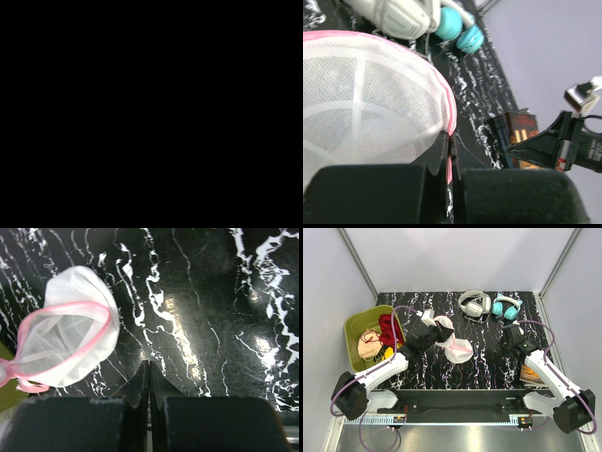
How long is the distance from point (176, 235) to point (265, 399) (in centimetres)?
24.6

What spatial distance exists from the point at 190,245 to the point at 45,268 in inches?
10.60

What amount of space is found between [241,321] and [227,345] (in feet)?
0.124

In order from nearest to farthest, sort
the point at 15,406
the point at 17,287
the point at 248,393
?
the point at 248,393, the point at 17,287, the point at 15,406

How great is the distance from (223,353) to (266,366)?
0.055 m

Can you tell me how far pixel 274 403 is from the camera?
247 millimetres

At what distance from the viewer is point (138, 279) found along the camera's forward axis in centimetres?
26.4

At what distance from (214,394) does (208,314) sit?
0.126 m

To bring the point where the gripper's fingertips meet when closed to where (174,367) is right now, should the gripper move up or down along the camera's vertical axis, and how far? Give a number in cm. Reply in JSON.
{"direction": "down", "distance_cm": 2.2}

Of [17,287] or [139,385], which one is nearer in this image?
[139,385]

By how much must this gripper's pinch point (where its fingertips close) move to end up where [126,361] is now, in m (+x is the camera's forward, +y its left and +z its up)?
(0.184, 0.044, -0.016)

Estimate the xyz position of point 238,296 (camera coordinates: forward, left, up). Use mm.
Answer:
(217, -105, 55)

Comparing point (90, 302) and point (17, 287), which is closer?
point (90, 302)

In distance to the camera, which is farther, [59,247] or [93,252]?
[59,247]

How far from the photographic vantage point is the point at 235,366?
9.86 inches

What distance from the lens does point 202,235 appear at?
0.210 m

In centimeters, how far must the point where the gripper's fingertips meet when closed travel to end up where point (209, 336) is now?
13.3

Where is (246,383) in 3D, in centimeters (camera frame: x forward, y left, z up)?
(25.2, -13.3, -5.8)

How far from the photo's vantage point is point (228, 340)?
241 mm

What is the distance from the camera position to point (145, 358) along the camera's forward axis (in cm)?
31.2

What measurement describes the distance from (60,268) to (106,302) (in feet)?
0.428

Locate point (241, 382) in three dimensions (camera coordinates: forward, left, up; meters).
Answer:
(0.256, -0.126, -0.057)

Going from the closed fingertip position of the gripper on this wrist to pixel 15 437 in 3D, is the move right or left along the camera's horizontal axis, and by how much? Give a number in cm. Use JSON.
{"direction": "left", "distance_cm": 2.1}

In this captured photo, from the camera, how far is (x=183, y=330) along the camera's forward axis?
0.264m

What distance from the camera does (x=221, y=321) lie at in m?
0.236

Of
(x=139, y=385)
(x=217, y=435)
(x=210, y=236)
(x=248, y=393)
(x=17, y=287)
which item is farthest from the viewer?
(x=17, y=287)

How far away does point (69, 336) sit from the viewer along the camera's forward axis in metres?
0.324
